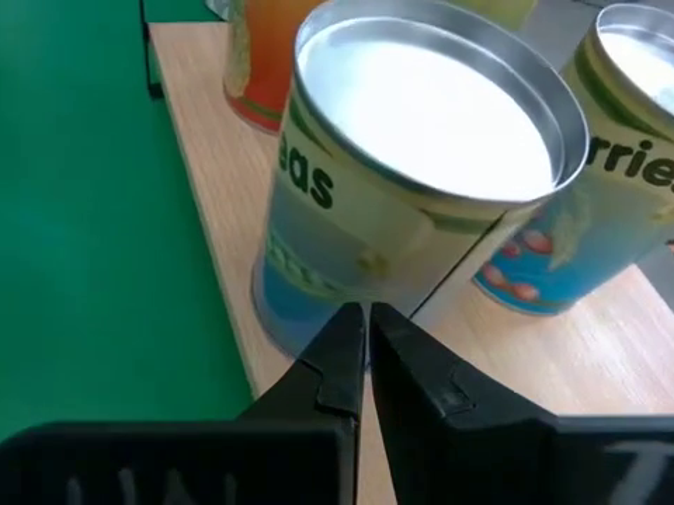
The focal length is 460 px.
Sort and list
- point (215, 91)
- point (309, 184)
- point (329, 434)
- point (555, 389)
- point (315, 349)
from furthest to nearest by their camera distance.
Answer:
1. point (215, 91)
2. point (555, 389)
3. point (309, 184)
4. point (315, 349)
5. point (329, 434)

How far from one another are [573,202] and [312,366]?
116 millimetres

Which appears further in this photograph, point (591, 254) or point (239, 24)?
point (239, 24)

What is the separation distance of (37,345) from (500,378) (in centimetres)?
18.3

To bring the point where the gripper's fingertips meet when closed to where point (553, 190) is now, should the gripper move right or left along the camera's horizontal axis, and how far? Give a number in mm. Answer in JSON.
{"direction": "right", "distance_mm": 35}

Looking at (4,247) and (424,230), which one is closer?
(424,230)

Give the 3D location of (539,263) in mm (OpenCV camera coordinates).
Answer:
(75, 4, 170)

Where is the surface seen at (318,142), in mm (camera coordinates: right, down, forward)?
(-4, -22, 93)

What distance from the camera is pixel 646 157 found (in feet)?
0.423

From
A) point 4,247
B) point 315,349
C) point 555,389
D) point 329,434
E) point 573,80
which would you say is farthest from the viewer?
point 4,247

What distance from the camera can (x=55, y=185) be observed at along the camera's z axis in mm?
222

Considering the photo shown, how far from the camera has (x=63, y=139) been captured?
0.782 ft

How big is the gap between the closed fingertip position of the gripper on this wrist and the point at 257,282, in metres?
0.061

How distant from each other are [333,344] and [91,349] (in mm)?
145

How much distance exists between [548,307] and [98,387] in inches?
7.22

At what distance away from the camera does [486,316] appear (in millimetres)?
189

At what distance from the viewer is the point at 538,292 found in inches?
7.14

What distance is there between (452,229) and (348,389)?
0.043 m

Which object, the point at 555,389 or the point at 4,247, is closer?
the point at 555,389

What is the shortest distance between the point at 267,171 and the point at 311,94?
11.6cm

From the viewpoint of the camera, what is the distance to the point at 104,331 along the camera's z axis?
19.0cm

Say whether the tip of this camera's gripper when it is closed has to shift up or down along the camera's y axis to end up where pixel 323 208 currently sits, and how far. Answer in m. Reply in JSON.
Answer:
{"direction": "up", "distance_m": 0.029}

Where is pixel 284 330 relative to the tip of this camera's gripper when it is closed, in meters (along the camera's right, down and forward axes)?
(-0.027, 0.007, 0.042)

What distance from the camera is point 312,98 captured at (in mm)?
92

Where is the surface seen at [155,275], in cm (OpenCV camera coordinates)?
(-8.3, 1.1, 20.9)

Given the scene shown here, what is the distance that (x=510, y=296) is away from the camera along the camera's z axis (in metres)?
0.189

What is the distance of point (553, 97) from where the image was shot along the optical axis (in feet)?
0.376
